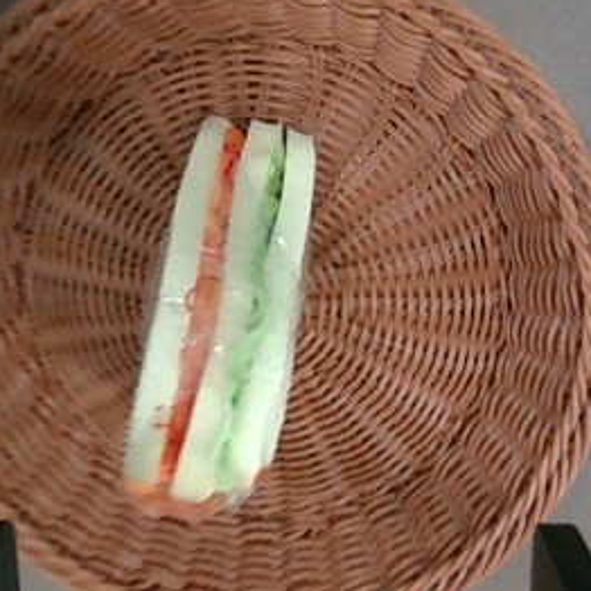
[request] Quick check: width of the sandwich at pixel x=213, y=389? Use metres.
[reply] 0.050m
[request] Which one is farther, camera-wise: the basket at pixel x=459, y=350 or the sandwich at pixel x=213, y=389?
[reply] the basket
